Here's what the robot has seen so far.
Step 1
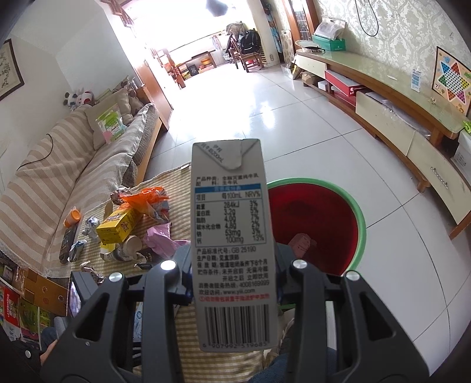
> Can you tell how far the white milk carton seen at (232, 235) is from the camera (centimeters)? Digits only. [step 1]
7.7
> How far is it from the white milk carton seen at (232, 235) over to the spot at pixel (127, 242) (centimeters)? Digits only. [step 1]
31.2
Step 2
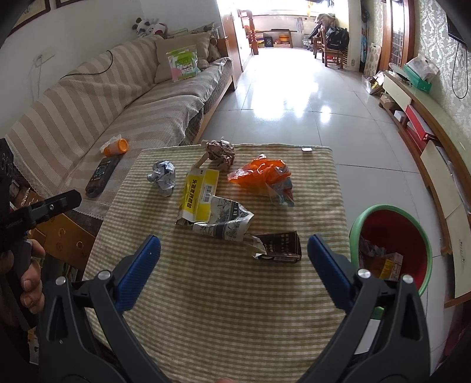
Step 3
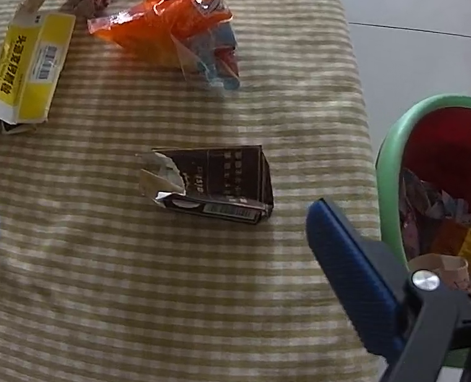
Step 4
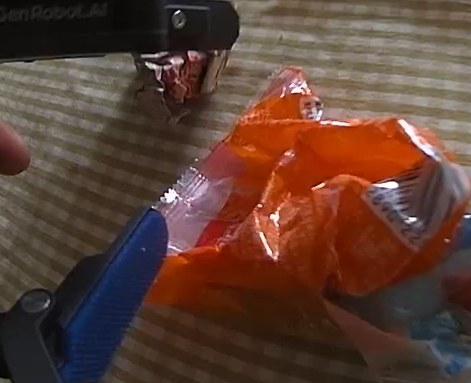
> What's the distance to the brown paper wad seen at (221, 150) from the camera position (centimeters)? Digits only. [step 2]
37.4
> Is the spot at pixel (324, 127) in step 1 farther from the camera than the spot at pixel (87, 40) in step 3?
Yes.
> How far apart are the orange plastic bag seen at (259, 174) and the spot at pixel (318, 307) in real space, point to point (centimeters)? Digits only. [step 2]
24.3
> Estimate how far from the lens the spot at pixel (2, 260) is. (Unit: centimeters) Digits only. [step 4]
21.5
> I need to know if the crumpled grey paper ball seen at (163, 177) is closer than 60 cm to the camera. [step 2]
Yes.
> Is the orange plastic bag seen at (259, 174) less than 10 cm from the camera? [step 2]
No.
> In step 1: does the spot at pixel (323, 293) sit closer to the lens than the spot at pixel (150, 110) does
Yes.
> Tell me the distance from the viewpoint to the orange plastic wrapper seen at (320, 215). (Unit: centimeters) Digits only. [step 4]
10.2
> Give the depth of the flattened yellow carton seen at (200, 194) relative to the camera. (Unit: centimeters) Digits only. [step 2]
33.5
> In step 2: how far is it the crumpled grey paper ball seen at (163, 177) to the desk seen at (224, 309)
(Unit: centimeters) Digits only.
28.4
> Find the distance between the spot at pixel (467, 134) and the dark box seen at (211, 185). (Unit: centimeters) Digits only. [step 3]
29.4
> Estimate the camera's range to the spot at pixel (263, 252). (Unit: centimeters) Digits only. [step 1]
7.4
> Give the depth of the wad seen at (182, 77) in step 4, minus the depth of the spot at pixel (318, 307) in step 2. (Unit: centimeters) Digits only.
-3.2
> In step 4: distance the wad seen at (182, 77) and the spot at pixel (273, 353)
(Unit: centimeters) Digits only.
11.3
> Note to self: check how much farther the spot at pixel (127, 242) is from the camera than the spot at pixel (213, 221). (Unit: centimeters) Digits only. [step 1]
21.5
